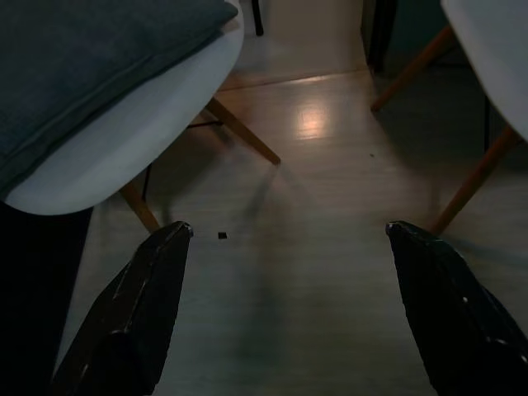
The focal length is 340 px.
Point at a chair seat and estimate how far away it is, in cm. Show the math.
Location: (107, 154)
Edges: (37, 213), (243, 35)
Apparent size = √((243 − 37)² + (213 − 35)²) = 272 px
Actual size ≈ 37.5 cm
Depth = focal length × actual size / apparent size = 340 × 37.5 / 272 = 46.9 cm
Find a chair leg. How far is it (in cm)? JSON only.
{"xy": [406, 78], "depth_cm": 72.8}
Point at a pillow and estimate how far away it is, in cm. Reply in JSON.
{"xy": [74, 55], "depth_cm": 39.7}
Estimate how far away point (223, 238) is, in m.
0.853
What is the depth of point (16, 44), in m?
0.397
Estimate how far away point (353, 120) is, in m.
0.905
